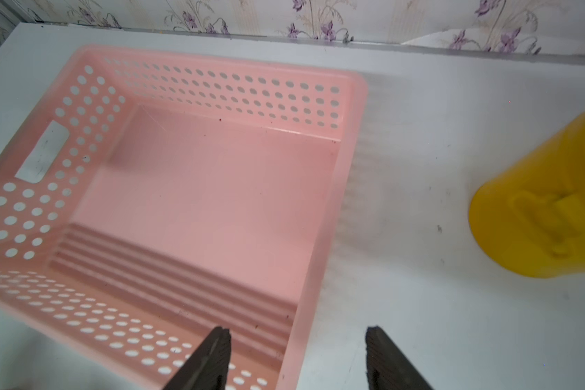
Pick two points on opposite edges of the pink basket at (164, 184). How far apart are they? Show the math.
True size ~ 26.6 cm
Edge pixels: (111, 369), (188, 55)
Apparent size = sqrt((188 - 111)**2 + (369 - 55)**2) = 323 px
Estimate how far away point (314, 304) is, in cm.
14.6
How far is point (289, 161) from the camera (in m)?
0.276
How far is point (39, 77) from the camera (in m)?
0.412
